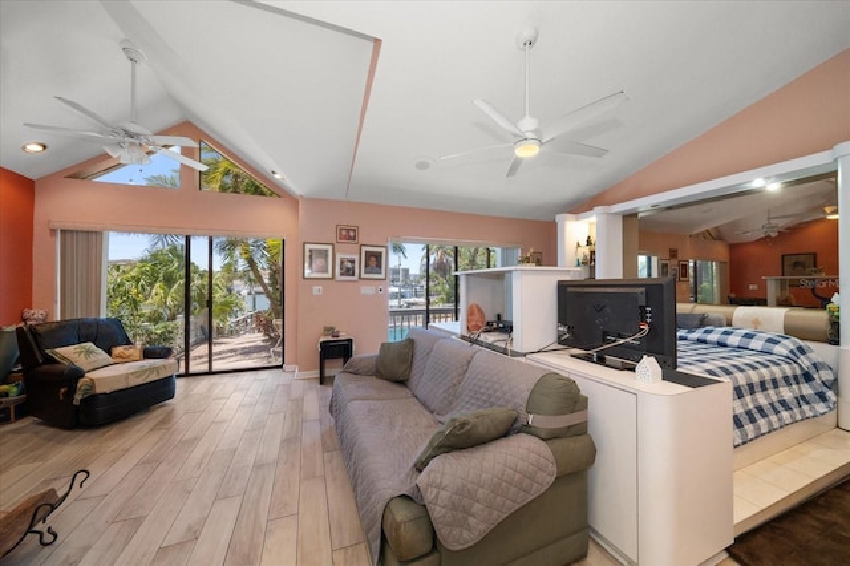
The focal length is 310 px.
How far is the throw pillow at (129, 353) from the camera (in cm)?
332.0
